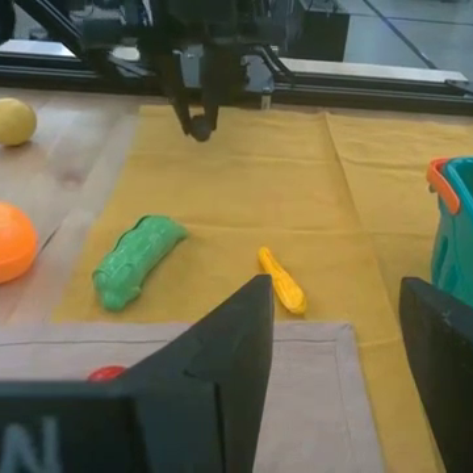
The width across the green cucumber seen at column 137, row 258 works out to 3.0cm.
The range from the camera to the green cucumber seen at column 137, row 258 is 28.4cm.
